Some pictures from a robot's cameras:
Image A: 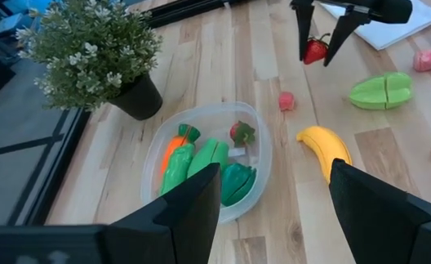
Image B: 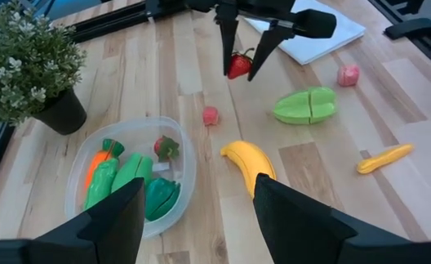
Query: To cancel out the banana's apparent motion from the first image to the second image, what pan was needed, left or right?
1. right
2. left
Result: 2
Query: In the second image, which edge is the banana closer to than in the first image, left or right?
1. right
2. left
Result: 2
